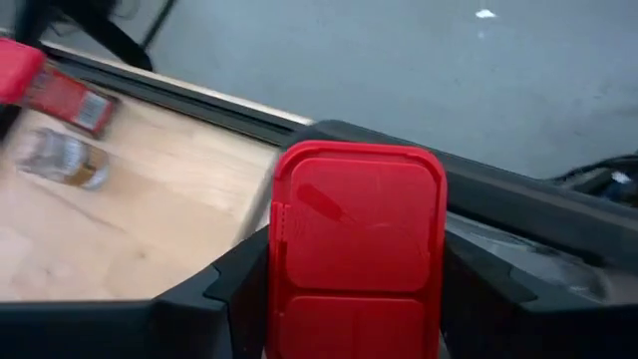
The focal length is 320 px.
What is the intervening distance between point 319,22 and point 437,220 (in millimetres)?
1473

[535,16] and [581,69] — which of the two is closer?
[581,69]

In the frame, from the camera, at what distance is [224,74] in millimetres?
1422

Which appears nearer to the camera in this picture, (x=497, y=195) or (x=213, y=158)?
(x=497, y=195)

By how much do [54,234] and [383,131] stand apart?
3.403ft

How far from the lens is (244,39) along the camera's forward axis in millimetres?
1449

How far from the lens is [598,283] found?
0.179 meters

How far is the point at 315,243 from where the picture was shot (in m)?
0.082

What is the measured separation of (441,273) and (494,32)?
4.506 ft

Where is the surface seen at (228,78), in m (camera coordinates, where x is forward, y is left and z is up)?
(1.412, 0.400, 0.448)

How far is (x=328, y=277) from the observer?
0.269 ft

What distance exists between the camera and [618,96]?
3.329 ft

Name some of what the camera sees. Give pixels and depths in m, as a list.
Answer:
- red-topped spice container (356, 229): 0.082 m

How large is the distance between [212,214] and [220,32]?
1.471 metres

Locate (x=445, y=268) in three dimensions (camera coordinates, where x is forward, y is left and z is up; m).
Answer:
(0.087, -0.034, -0.024)

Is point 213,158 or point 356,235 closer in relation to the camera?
point 356,235

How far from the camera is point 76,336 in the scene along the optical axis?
0.036 m

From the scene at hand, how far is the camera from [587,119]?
102.0 cm
